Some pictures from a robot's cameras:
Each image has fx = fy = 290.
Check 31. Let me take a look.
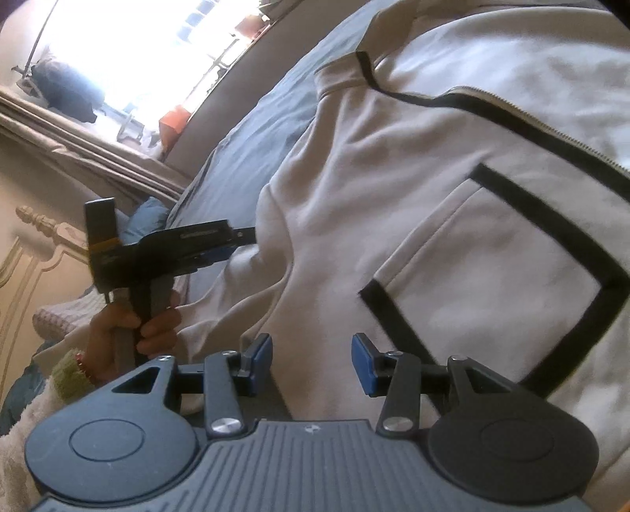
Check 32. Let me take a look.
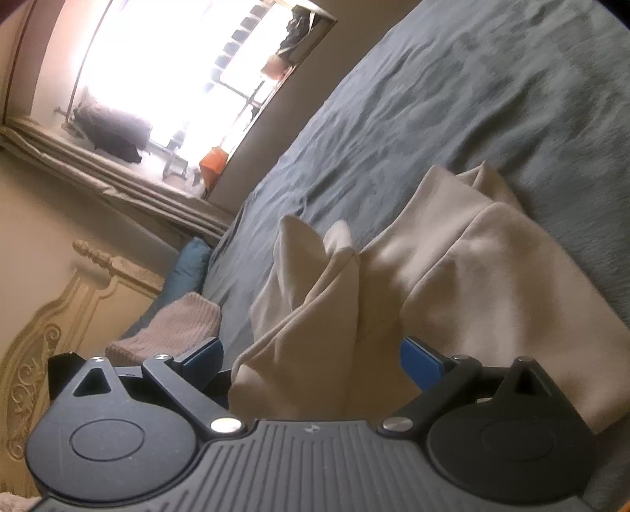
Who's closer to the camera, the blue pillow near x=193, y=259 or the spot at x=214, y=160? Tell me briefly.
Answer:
That's the blue pillow near x=193, y=259.
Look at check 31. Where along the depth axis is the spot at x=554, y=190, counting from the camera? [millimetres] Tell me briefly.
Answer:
Depth: 127 mm.
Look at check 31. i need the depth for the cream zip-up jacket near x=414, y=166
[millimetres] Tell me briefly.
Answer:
Maybe 218 mm.
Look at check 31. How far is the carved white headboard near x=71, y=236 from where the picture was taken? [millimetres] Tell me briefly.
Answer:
I'd estimate 1195 mm.
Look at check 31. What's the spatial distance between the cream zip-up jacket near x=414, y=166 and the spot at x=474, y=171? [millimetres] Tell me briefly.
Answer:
That's roughly 56 mm.
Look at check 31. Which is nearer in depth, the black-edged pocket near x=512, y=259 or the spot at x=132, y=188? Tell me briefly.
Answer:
The black-edged pocket near x=512, y=259 is nearer.
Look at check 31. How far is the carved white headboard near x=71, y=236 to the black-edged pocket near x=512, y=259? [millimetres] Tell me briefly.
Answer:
Straight line: 1791 mm.
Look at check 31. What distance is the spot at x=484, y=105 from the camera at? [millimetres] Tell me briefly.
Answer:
The spot at x=484, y=105 sits about 176 mm away.
